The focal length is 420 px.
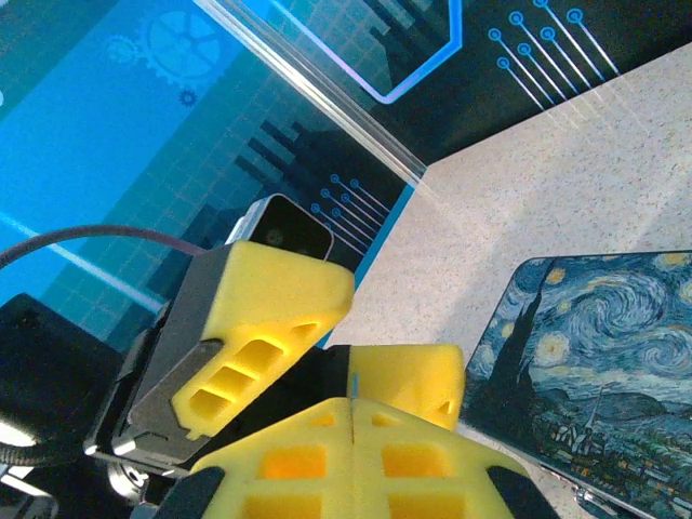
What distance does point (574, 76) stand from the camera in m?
0.545

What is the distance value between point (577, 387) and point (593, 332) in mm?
33

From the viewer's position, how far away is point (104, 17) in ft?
2.278

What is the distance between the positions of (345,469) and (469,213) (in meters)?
0.563

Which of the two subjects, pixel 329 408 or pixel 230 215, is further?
pixel 230 215

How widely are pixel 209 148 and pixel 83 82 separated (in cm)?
21.4

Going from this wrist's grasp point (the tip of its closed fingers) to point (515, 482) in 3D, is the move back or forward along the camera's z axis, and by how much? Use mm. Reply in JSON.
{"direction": "back", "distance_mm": 34}

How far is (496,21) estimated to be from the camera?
54.2 centimetres

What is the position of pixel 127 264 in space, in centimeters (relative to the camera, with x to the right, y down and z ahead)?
(-36.1, 0.1, 68.9)

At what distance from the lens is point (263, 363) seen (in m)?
0.115

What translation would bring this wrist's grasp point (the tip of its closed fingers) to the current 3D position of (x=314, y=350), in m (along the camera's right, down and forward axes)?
(-0.017, 0.007, 0.108)

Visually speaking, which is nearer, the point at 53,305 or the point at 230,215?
the point at 53,305

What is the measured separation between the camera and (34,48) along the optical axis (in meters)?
0.654

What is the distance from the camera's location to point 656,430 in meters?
0.178

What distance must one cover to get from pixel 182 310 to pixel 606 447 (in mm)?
192

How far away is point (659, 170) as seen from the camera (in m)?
0.362

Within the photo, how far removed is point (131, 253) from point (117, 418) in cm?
62.3

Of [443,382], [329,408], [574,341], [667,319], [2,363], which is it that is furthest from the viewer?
[574,341]

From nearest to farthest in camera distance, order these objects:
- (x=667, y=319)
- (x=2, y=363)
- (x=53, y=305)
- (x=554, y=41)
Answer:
(x=2, y=363) → (x=667, y=319) → (x=554, y=41) → (x=53, y=305)

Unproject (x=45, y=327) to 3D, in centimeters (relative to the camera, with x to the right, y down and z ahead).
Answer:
(-13.8, 2.9, 19.1)

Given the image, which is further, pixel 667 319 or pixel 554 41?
pixel 554 41

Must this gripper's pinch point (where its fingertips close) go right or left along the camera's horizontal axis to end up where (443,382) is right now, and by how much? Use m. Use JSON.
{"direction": "right", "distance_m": 0.031}

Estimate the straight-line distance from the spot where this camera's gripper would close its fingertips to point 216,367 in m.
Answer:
0.040

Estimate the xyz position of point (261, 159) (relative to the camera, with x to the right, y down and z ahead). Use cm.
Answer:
(-16.1, -19.4, 78.6)

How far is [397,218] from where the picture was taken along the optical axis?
835 millimetres

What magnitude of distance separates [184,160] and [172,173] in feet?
0.102

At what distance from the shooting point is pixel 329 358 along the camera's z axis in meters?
0.198
